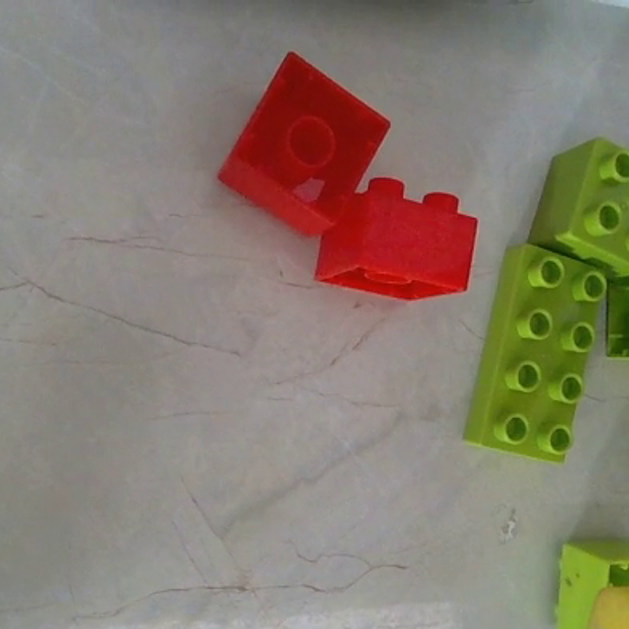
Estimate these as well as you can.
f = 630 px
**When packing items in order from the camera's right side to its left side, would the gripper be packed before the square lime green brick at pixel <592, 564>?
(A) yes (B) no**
B

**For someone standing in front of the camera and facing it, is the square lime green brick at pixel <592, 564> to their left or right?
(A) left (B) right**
A

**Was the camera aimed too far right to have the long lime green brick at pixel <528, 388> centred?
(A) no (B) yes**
A

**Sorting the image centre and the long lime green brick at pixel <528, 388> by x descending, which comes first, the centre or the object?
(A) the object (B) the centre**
A

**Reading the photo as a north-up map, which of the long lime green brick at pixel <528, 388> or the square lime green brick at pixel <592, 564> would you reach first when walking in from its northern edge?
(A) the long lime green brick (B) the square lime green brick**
A

